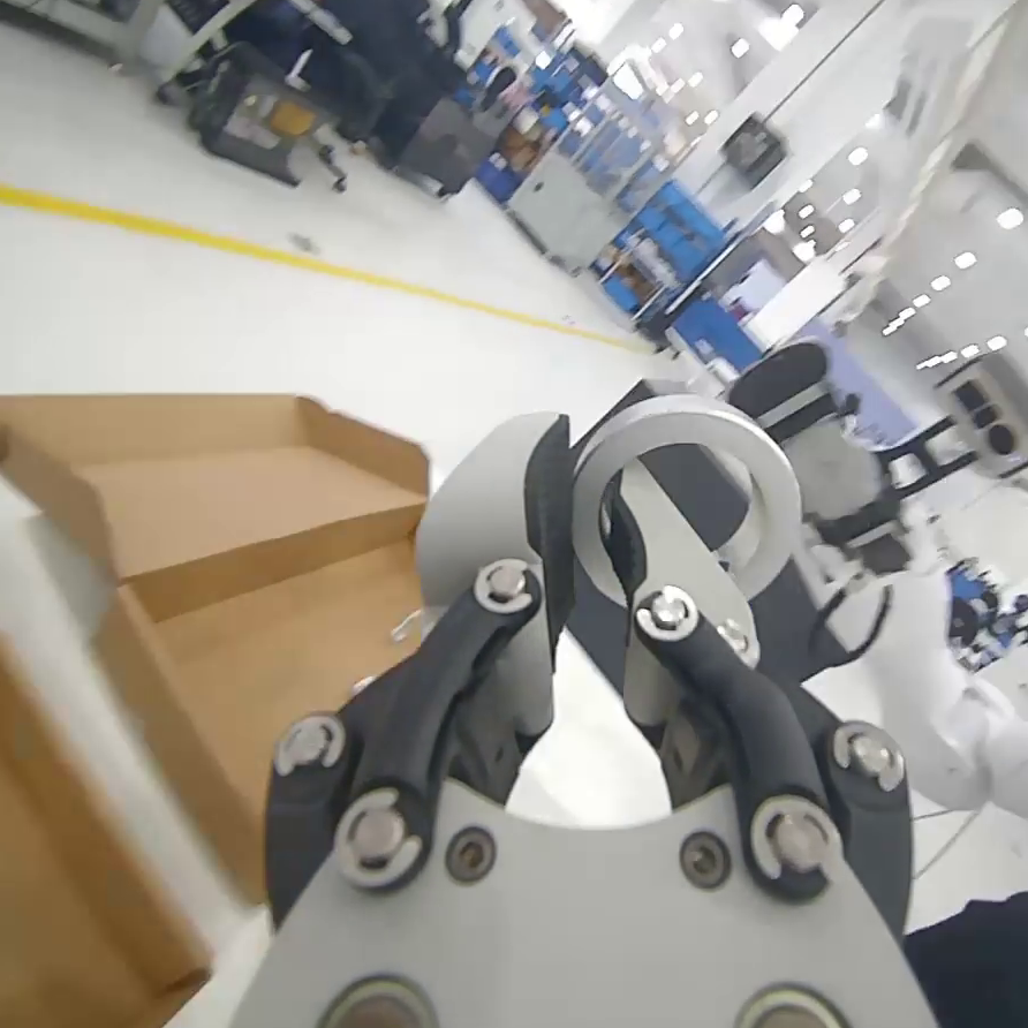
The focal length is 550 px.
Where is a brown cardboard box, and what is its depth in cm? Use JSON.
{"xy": [254, 529], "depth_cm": 44.1}
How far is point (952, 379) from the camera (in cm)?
31.3
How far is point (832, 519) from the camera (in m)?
0.320
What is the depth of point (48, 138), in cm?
169.4
